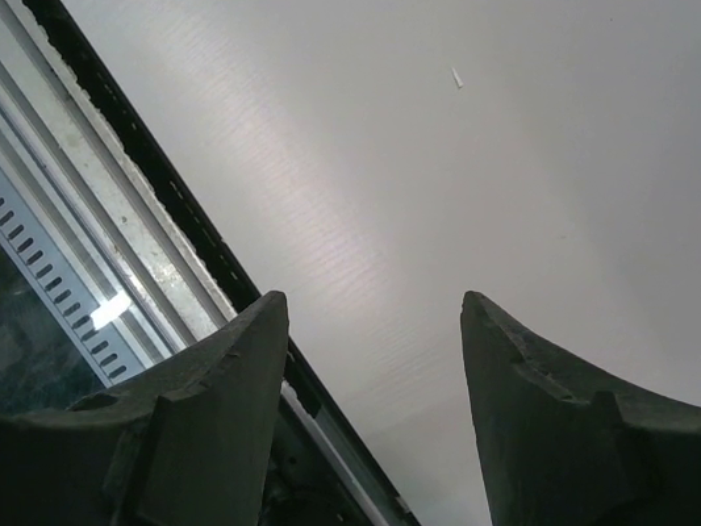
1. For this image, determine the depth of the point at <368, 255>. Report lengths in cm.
32.0 centimetres
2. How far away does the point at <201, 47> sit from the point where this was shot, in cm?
30.9 centimetres
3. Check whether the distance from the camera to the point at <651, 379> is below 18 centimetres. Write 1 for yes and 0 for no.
0
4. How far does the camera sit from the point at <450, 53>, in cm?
27.7 centimetres
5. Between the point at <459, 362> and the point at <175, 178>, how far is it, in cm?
21.8 centimetres
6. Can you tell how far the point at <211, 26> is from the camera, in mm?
305 millimetres
